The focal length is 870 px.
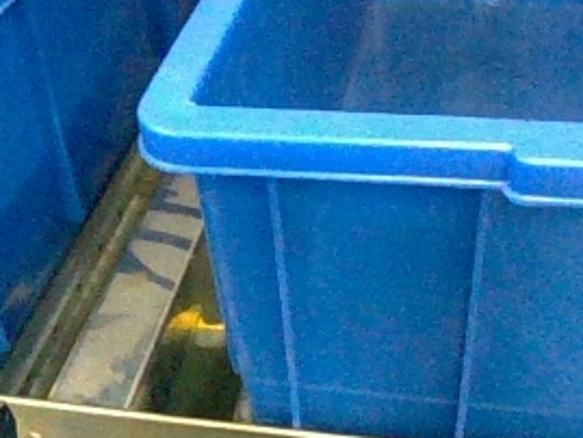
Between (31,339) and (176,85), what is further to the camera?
(31,339)

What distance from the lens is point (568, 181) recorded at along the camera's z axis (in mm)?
242

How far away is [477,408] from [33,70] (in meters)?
0.27

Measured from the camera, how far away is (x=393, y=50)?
0.68 m

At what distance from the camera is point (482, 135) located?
9.82 inches

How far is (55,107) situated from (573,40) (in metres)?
0.41

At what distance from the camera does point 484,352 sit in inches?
12.24

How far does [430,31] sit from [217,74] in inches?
16.31

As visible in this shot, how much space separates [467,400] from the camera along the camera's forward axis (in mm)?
329

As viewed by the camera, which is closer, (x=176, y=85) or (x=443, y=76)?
(x=176, y=85)

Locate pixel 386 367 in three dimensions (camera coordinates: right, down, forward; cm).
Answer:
(3.7, 5.8, 33.3)

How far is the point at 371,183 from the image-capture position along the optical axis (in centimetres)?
27.2

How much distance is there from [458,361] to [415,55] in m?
0.40

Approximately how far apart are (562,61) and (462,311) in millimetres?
400

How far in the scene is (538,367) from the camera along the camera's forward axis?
0.31 metres

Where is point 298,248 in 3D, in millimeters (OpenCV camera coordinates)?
(2, 10, 294)

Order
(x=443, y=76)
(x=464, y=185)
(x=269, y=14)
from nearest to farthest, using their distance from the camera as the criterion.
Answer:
(x=464, y=185) < (x=269, y=14) < (x=443, y=76)

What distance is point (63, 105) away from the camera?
18.61 inches

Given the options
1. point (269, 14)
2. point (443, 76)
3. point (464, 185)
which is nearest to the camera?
point (464, 185)

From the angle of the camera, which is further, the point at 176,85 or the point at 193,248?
the point at 193,248

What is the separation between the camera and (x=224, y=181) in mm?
280

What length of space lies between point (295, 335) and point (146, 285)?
0.14 meters

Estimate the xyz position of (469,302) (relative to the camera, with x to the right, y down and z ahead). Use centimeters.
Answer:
(6.1, 2.9, 29.5)
